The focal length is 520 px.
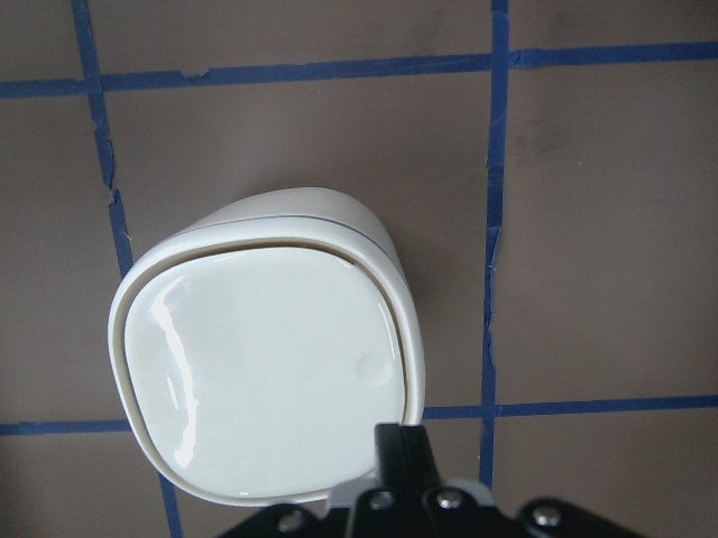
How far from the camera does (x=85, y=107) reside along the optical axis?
0.314 meters

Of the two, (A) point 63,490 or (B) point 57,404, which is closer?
(B) point 57,404

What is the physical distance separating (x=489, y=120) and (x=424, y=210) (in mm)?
68

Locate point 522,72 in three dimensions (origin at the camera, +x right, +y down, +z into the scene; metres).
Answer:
(0.094, -0.116, 0.310)

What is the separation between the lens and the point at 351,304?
0.678 feet

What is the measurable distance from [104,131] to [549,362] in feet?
1.088

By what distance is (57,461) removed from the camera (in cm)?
39.4

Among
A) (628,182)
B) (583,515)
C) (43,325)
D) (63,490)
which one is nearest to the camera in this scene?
(583,515)

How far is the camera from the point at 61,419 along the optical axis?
38.2 cm

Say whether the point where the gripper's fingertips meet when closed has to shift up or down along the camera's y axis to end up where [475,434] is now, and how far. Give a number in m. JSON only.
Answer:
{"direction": "down", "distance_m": 0.066}

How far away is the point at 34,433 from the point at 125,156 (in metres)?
0.226

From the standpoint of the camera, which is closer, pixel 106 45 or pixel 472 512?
pixel 472 512

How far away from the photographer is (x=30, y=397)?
376 millimetres

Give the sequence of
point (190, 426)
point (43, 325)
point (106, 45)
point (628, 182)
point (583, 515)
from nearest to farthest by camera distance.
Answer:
point (583, 515), point (190, 426), point (106, 45), point (628, 182), point (43, 325)

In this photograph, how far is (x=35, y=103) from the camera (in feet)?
1.024

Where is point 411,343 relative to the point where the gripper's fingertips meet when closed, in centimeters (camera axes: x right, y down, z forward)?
(0.8, -2.7, 5.7)

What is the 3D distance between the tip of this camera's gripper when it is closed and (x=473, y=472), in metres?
0.266

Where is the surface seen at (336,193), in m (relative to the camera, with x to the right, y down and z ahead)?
(-0.018, -0.044, 0.314)

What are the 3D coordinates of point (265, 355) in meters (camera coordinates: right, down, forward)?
(-0.041, 0.037, 0.212)

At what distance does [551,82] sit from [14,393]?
0.425 meters

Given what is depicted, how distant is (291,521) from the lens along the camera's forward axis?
4.06 inches

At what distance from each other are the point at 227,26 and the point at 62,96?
0.110m

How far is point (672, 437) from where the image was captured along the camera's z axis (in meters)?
0.387

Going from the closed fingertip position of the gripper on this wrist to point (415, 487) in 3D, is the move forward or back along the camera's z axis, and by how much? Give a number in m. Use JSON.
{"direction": "back", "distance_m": 0.038}

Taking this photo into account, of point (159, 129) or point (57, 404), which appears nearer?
point (159, 129)

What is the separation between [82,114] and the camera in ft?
1.033

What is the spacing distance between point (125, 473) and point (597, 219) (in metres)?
0.391
